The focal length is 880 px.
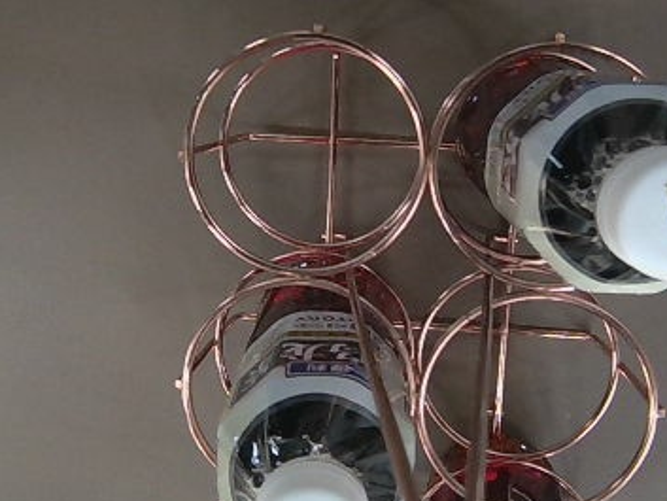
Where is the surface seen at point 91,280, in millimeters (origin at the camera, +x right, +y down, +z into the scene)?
(-124, 16, 457)

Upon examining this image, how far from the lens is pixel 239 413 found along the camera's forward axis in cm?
26.8

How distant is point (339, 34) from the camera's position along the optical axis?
0.416 meters

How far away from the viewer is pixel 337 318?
0.332 metres

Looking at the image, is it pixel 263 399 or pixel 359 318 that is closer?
pixel 263 399

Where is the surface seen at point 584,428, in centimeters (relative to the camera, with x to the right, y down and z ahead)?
(12.4, 8.8, 43.1)

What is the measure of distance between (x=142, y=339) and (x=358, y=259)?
0.135m

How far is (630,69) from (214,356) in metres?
0.245

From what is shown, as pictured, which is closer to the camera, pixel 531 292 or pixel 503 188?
pixel 503 188

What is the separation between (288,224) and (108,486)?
0.175 metres

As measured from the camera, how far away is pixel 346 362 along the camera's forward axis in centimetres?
28.5

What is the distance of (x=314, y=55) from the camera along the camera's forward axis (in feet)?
1.378

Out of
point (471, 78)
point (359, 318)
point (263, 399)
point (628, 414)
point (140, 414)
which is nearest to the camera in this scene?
point (263, 399)

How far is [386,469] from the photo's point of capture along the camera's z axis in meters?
0.254

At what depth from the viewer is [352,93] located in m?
0.421

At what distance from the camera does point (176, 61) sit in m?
0.430

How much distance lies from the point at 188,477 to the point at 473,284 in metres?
0.183

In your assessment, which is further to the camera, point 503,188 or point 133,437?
point 133,437

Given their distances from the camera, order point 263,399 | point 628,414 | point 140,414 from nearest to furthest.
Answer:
point 263,399 < point 628,414 < point 140,414

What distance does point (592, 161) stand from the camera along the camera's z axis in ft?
0.750

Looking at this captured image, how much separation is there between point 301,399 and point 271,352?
4.3cm

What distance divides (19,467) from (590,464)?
0.989 ft

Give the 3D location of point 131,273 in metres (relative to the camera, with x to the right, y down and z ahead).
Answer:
(-0.103, 0.012, 0.453)
